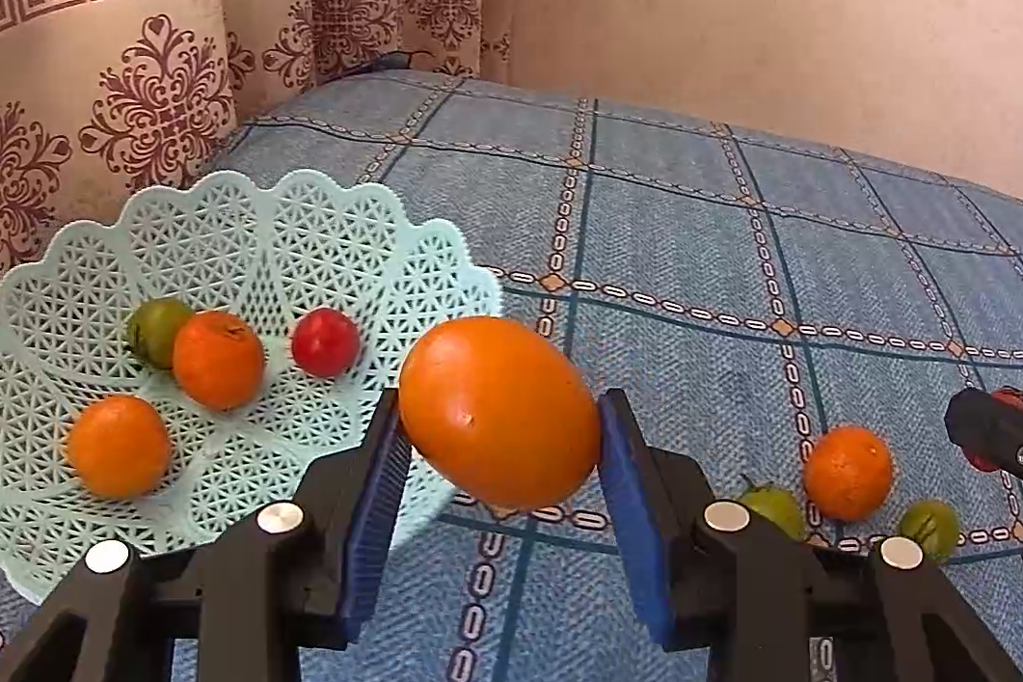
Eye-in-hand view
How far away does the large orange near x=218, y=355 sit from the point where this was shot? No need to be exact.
About 0.20 metres from the camera.
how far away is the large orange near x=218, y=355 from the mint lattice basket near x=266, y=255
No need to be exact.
Around 0.08 metres, point to point.
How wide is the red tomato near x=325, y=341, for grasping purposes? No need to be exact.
Somewhere near 0.03 metres.
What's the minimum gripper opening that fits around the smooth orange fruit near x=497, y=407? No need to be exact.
Looks like 0.04 metres.
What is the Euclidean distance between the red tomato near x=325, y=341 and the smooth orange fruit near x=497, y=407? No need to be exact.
Looks like 0.15 metres.
